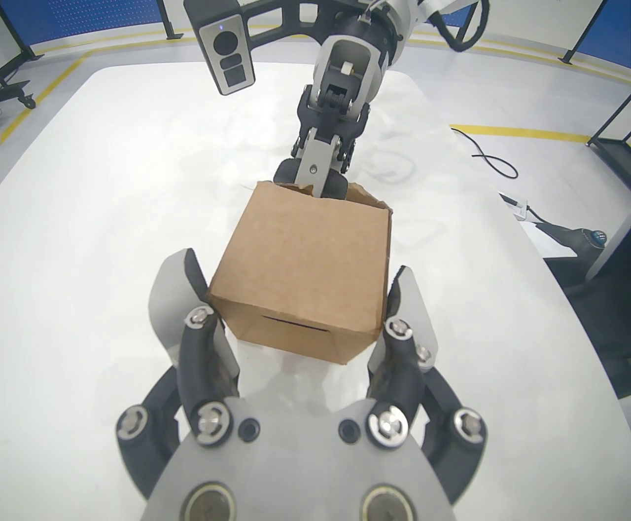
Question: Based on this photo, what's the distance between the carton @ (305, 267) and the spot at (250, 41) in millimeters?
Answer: about 196 mm

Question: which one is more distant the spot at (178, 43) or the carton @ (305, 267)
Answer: the spot at (178, 43)

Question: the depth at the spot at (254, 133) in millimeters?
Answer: about 306 mm

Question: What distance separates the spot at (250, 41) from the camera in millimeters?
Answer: about 178 mm

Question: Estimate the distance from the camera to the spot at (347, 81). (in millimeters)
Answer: about 145 mm

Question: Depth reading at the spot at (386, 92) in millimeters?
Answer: about 396 mm

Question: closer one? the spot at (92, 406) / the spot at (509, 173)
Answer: the spot at (92, 406)

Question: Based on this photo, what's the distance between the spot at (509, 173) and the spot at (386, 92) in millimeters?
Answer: about 1316 mm

